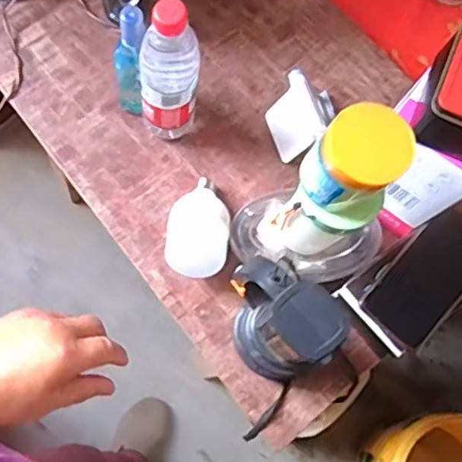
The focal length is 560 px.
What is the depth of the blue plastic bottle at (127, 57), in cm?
64.1
